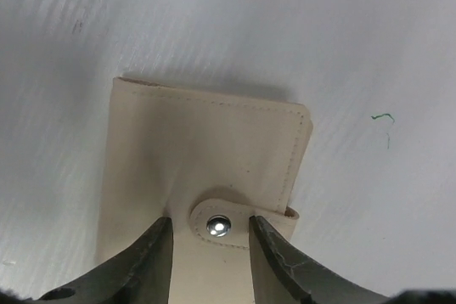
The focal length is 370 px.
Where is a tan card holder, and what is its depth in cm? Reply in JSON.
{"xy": [206, 149], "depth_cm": 14.5}
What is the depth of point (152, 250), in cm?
10.4
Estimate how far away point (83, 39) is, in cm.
12.7
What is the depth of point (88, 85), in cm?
13.3
